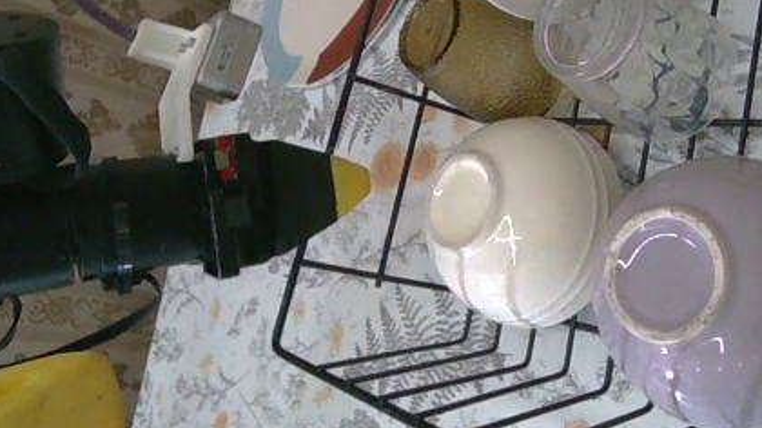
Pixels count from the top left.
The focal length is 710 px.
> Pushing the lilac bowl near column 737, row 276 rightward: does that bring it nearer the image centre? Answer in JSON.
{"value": "no"}
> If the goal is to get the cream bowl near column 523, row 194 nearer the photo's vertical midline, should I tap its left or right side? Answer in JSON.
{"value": "right"}
